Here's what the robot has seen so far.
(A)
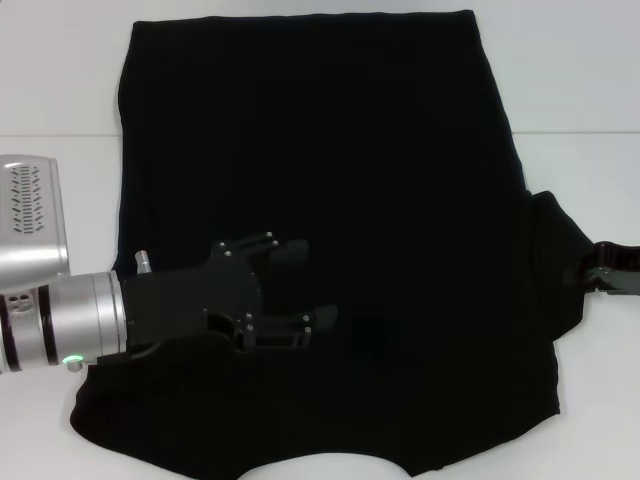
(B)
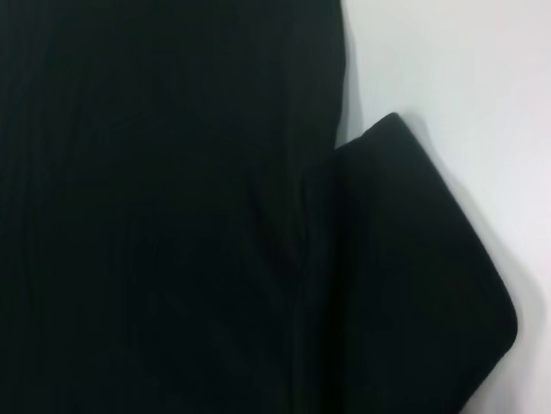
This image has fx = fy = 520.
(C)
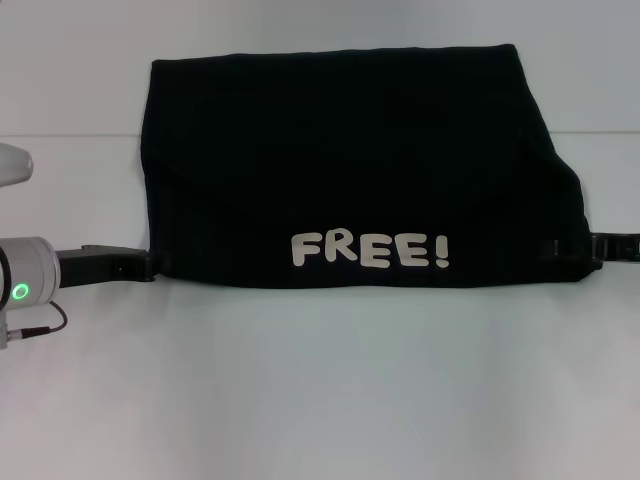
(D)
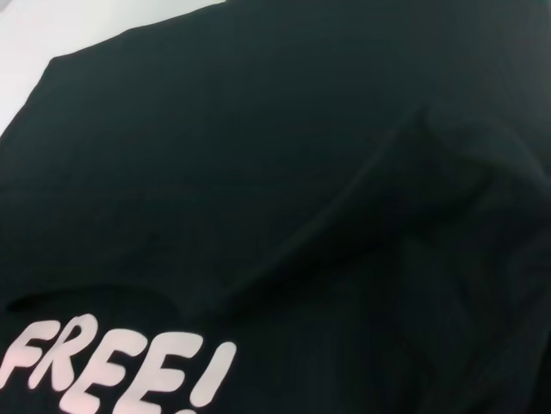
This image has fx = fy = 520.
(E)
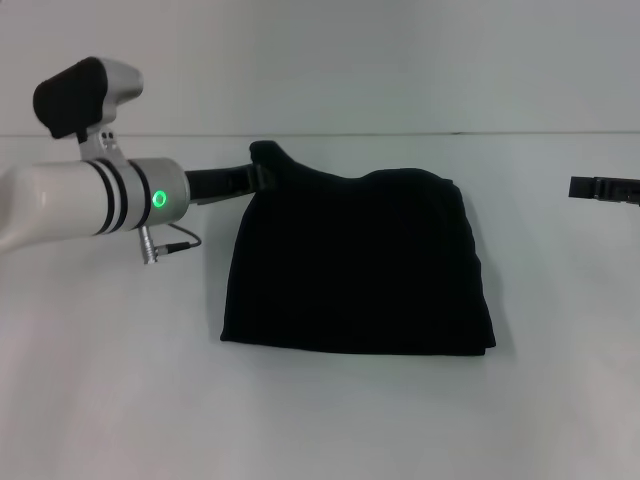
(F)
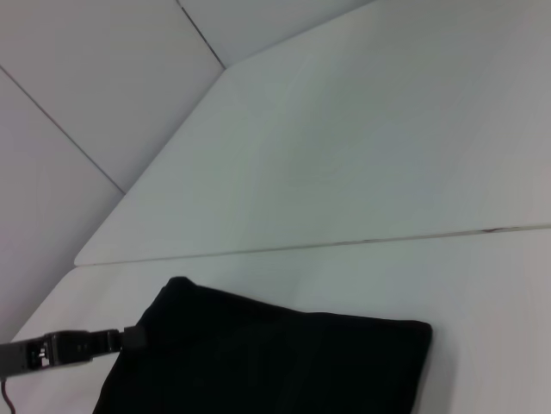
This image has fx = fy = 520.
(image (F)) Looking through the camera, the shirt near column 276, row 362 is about 434 millimeters away.
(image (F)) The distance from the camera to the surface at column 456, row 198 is 462 millimeters.
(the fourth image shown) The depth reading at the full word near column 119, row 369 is 303 millimeters.
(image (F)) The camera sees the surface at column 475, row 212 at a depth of 436 millimeters.
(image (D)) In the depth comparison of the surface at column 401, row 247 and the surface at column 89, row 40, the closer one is the surface at column 401, row 247.
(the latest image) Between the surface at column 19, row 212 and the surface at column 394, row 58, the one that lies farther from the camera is the surface at column 19, row 212.
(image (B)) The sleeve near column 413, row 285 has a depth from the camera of 217 millimeters.
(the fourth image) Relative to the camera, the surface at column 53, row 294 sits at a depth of 367 millimeters.
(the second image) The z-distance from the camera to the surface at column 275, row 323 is 244 millimeters.
